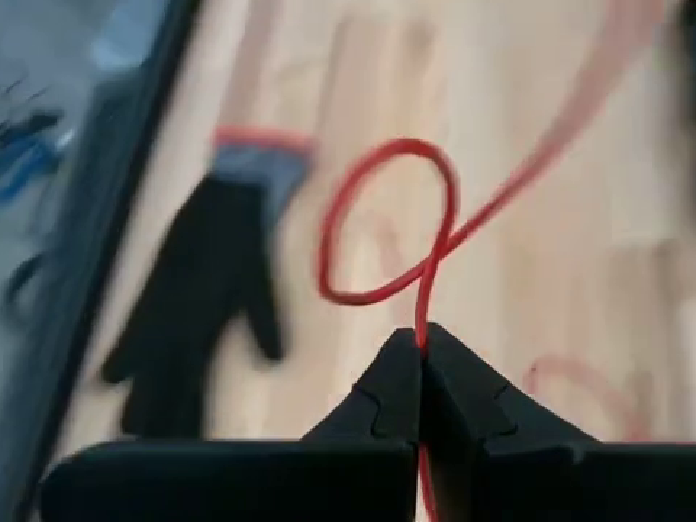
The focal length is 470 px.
Query: What's the range from the camera to the point at (255, 138)? Tell me briefly.
Result: Seen from the camera, the point at (255, 138) lies at a depth of 33 centimetres.
Query: Checking: how far is the point at (454, 71) from my camera right now? Tell me briefly.
Result: From the lens, the point at (454, 71) is about 32 centimetres away.
Query: Does the point at (18, 44) sit beyond the 300 centimetres mark from the camera? Yes or no?
Result: no
Query: From this vantage point, how far off is the point at (448, 29)? Tell me briefly.
Result: The point at (448, 29) sits 33 centimetres from the camera.
